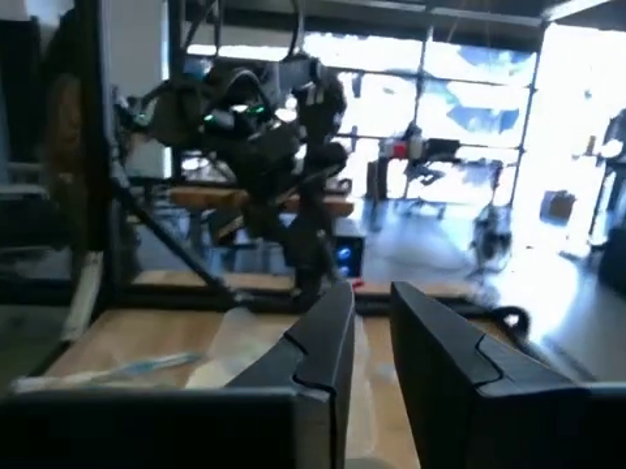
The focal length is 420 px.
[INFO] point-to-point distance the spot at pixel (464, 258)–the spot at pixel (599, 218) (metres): 1.41
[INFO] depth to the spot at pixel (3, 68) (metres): 3.05
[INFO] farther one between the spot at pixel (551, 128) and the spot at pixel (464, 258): spot at pixel (551, 128)
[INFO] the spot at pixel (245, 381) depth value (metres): 0.06
